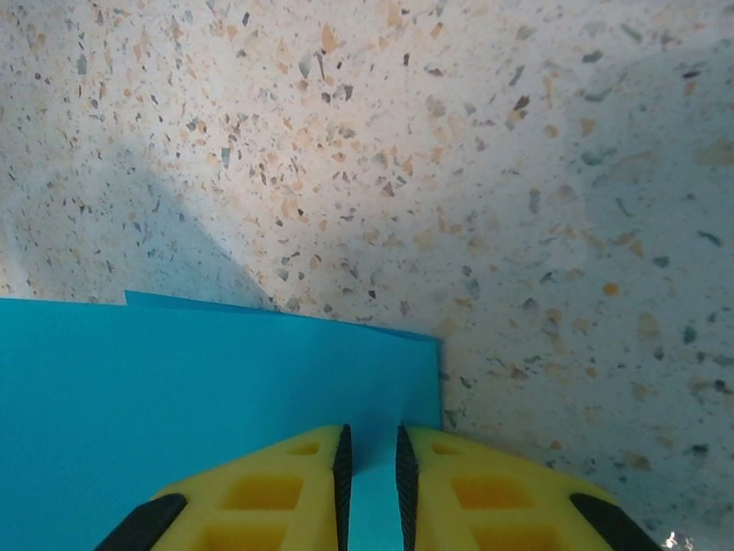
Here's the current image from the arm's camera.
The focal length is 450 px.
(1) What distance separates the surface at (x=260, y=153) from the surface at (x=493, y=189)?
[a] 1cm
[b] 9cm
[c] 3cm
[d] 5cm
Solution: [d]
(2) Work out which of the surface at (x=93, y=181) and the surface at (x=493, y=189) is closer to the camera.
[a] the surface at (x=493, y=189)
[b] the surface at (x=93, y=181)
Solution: [a]
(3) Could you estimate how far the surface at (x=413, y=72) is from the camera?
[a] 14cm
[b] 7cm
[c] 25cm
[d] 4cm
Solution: [b]
